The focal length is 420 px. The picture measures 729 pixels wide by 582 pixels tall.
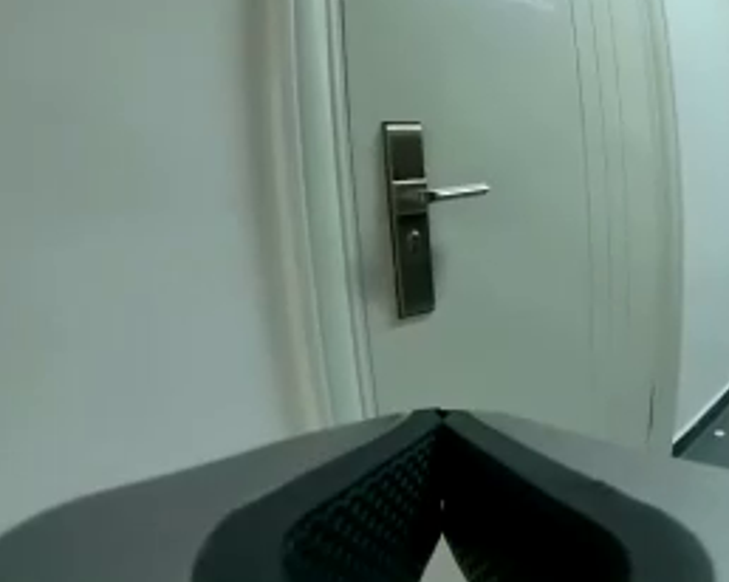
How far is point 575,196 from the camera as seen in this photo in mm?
837

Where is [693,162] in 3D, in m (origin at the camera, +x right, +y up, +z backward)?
(1.008, 0.367, -1.029)

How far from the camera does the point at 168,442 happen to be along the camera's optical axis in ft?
1.99

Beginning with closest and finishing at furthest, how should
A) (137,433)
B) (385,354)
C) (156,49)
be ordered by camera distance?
(156,49) < (137,433) < (385,354)

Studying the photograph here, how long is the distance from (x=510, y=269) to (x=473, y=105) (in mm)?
324

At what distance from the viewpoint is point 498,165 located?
29.22 inches

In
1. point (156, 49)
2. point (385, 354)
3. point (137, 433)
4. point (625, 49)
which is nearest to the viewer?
point (156, 49)

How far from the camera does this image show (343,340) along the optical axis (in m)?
0.68

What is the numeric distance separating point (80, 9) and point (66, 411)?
0.52 m

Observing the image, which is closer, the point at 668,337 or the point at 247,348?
the point at 247,348

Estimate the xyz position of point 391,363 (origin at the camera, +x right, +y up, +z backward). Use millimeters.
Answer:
(44, -123, -734)

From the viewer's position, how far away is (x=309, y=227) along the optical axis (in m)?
0.62

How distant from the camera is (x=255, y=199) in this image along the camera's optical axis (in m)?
0.59

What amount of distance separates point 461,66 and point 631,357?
2.912 feet

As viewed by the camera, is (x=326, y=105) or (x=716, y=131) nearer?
(x=326, y=105)

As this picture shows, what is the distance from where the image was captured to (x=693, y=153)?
1.02 meters

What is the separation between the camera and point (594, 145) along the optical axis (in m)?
0.84

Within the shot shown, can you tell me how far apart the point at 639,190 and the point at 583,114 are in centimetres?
29.2

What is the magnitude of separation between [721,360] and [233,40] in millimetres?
1869

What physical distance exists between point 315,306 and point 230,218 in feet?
0.57

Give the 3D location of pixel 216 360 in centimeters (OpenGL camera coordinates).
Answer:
(-21.0, -10.1, -61.4)

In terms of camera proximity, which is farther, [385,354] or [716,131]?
[716,131]

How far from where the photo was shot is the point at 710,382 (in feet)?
4.29
